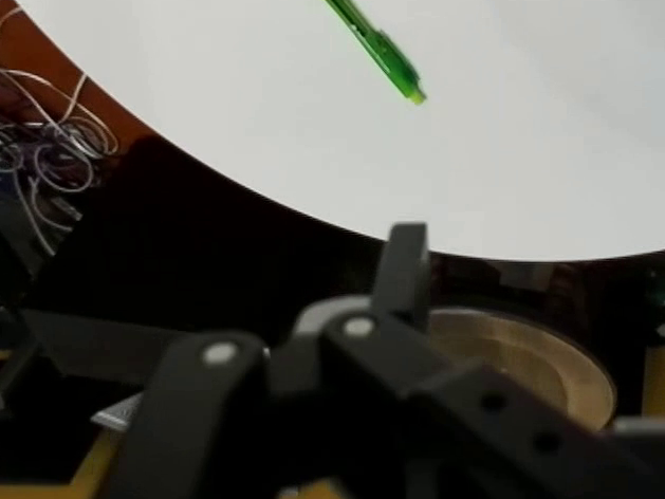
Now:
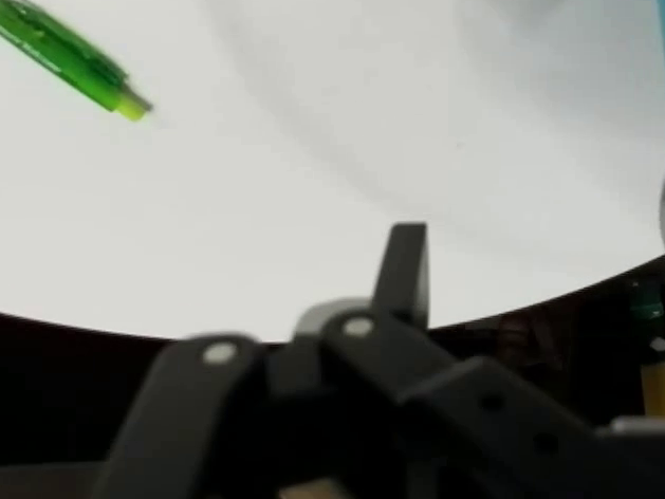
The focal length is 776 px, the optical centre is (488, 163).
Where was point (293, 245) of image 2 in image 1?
[475, 192]
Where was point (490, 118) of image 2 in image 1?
[621, 140]
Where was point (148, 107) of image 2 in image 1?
[424, 98]
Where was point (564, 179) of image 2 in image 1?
[655, 182]
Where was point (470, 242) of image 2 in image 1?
[586, 211]
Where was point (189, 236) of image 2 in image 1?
[414, 175]
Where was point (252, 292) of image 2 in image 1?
[437, 217]
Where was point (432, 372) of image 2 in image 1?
on the gripper
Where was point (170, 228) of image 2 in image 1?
[405, 168]
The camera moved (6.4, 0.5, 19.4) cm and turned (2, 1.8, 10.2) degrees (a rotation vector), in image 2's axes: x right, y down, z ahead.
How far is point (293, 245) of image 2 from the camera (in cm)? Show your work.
In image 1: (475, 192)
Lens distortion: small
Without the rotation = (475, 192) rotated by (-2, -1.8, -10.2) degrees = (458, 223)
Parallax in x = 458 - 293 = 165 px
Pixels from centre = 458 - 488 = -30 px
Depth = (focal length * move right - pixels from centre * move ahead) / parallax = (776 * 6.4 - (-30) * 19.4) / 165 = (4966.4 - (-582)) / 165 = 5548.4 / 165 = 33.6 cm
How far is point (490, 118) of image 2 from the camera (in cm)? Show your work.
In image 1: (621, 140)
Lens distortion: small
Without the rotation = (621, 140) rotated by (-2, -1.8, -10.2) degrees = (592, 146)
Parallax in x = 592 - 490 = 102 px
Pixels from centre = 592 - 488 = 104 px
Depth = (focal length * move right - pixels from centre * move ahead) / parallax = (776 * 6.4 - 104 * 19.4) / 102 = (4966.4 - 2017.6) / 102 = 2948.8 / 102 = 28.9 cm
